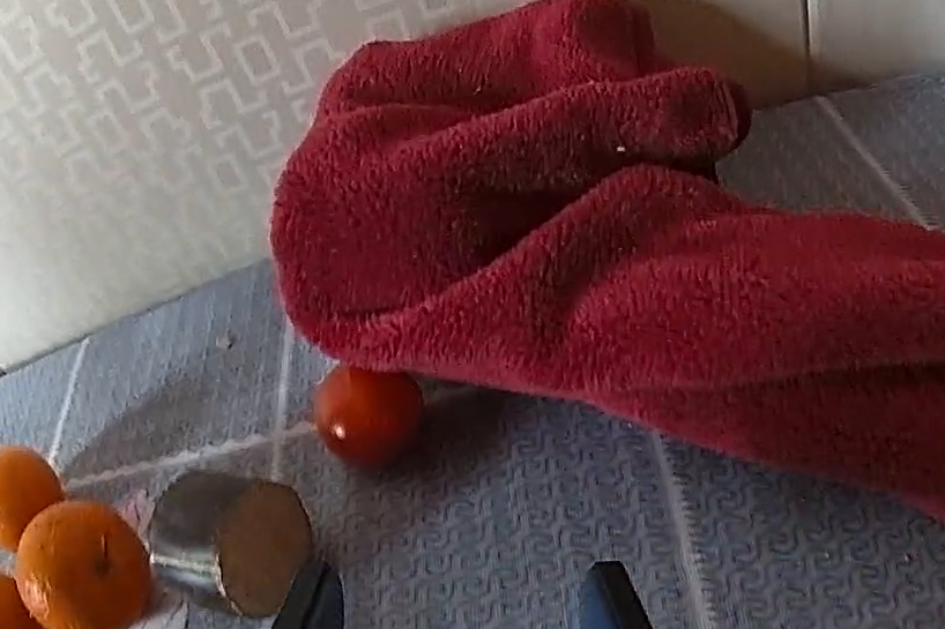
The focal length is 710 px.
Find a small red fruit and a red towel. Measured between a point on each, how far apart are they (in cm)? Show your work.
Small red fruit: pixel (369, 413), depth ≈ 17.8 cm
Red towel: pixel (765, 301), depth ≈ 12.6 cm
Gap in the image plane ≈ 8.4 cm
Depth gap = 17.8 - 12.6 = 5.2 cm
Total distance = √(gap in the image plane² + depth gap²) = √(8.4² + 5.2²) = 9.9 cm
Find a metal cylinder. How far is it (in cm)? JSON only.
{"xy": [233, 544], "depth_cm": 15.2}
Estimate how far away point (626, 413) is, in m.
0.16
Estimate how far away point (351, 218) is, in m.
0.16
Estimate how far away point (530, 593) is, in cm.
15.6
